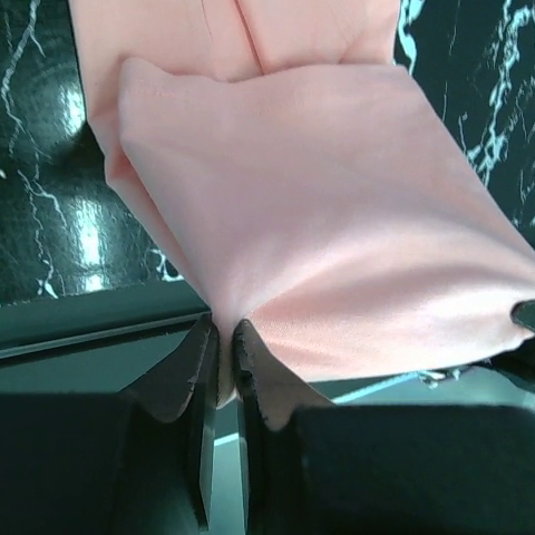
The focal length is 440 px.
Operator: Are the gripper fingertips closer than 30 centimeters to the salmon fabric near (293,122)?
A: No B: Yes
Robot: B
